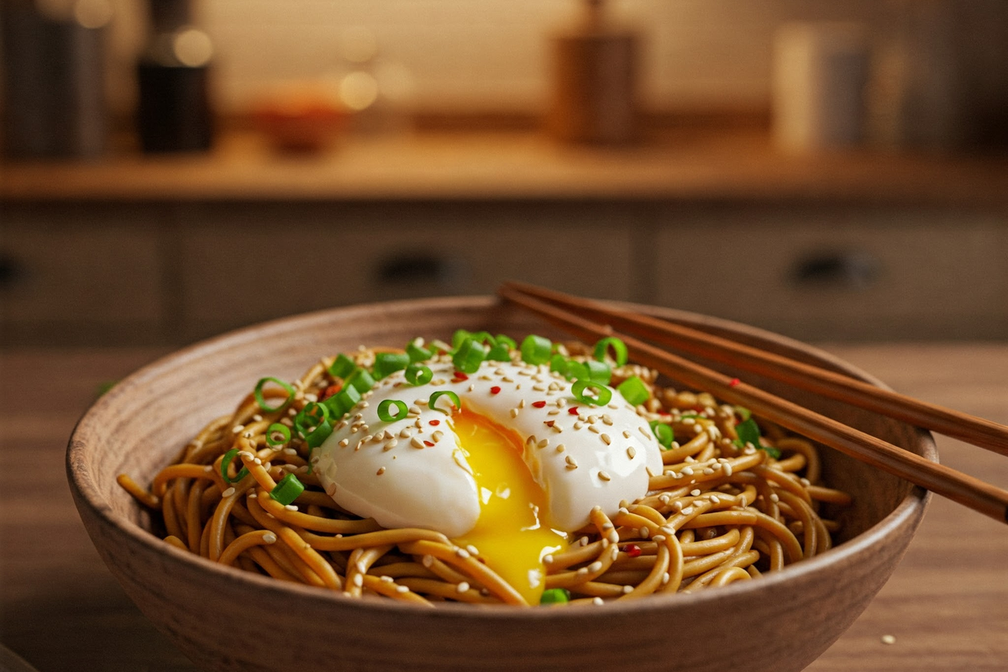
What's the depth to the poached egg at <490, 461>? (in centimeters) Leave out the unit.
35.9
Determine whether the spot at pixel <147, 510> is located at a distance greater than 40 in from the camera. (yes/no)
no
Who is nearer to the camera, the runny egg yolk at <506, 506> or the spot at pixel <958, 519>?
runny egg yolk at <506, 506>
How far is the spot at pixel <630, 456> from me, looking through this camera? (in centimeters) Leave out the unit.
35.8
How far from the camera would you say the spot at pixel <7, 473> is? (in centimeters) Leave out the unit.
42.9
